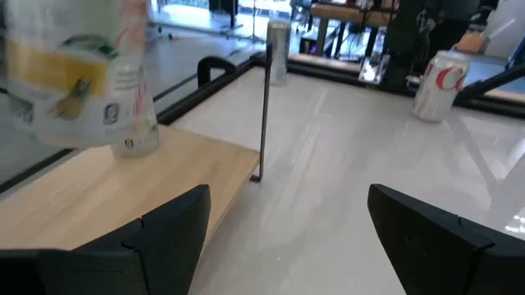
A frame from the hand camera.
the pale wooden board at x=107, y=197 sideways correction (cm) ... 16.5 to the left
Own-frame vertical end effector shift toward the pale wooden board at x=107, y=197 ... down
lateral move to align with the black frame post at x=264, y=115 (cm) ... 1.1 to the left
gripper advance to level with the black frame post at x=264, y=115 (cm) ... 20.3
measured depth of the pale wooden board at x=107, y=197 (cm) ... 25.9
